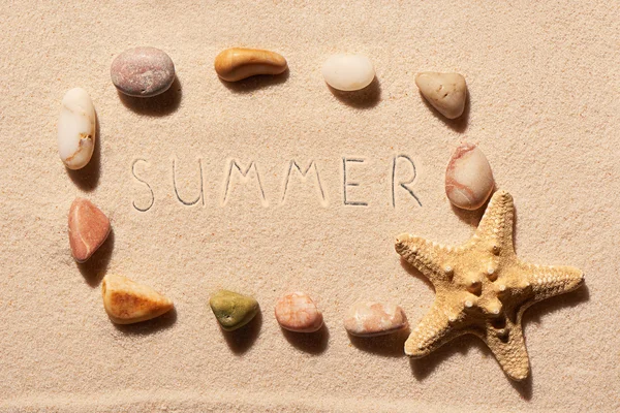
How much distance separates the camera from the pebble at pixel (76, 129)?
Answer:
20 inches
Tell me how far into the scene the pink stone at pixel (374, 319) sits, measured from the camera.
Answer:
19 inches
Quick one: depth of the point at (217, 324)?
Answer:
20 inches
The pebble at pixel (76, 129) to the pink stone at pixel (374, 319), how far?
Answer:
7 inches
Depth reading at the beige flat stone at pixel (131, 300)?
Answer:
19 inches
the depth at the point at (475, 57)?
Answer:
20 inches
Q: distance between the orange stone at pixel (86, 229) and the beige flat stone at pixel (131, 300)?
Answer:
2 inches
Please give distance of the grey speckled stone at pixel (143, 71) from the starfish at pixel (483, 288).
Answer:
8 inches
